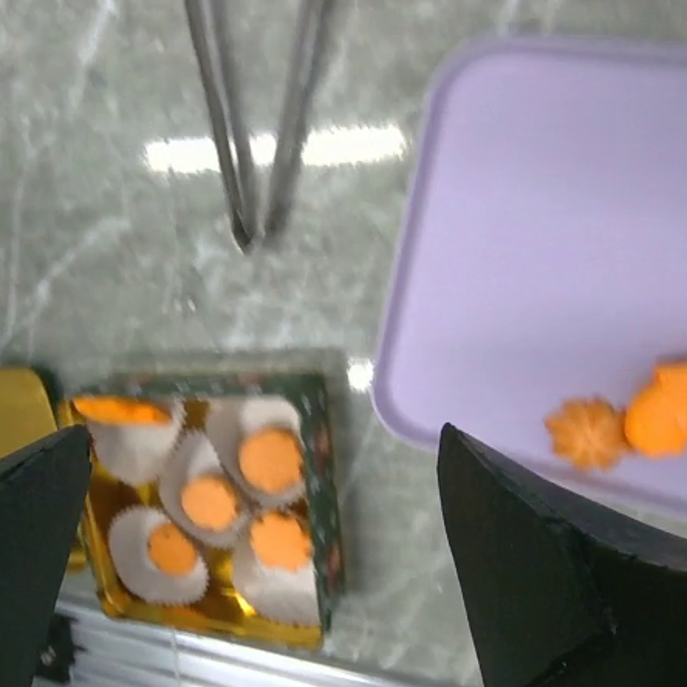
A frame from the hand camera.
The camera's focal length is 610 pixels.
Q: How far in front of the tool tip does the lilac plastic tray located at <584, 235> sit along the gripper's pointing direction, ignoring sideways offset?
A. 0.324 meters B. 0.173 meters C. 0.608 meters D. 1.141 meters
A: B. 0.173 meters
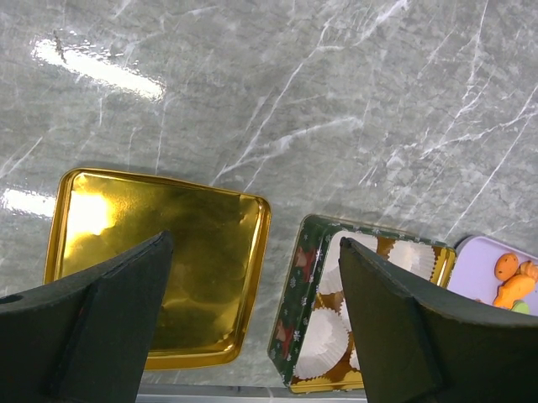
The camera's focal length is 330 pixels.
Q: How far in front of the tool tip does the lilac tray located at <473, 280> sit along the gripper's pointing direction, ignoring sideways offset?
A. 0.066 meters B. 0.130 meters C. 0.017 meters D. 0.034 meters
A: B. 0.130 meters
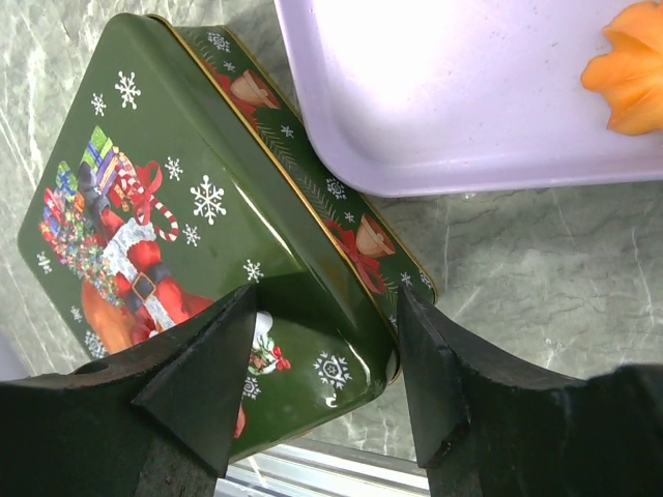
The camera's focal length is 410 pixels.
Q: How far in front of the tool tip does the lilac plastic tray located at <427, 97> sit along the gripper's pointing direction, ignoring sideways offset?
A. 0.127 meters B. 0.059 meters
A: B. 0.059 meters
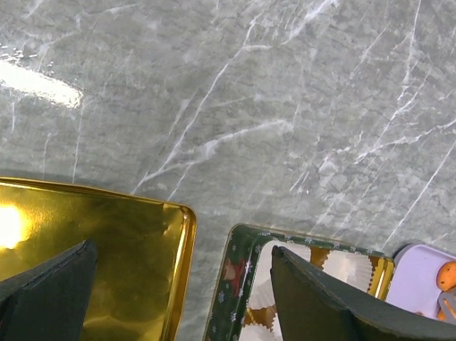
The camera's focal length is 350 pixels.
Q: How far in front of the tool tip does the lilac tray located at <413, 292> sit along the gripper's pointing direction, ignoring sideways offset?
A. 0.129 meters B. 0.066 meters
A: A. 0.129 meters
